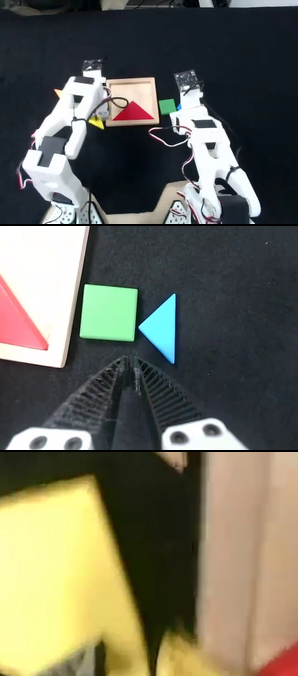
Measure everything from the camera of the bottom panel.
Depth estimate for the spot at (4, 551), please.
~10.4 centimeters
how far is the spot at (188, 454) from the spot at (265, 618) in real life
~3.9 centimeters
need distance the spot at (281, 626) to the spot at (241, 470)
~3.8 centimeters
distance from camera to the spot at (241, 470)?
~9.7 centimeters
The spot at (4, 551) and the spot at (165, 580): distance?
~3.4 centimeters
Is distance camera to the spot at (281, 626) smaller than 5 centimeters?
no
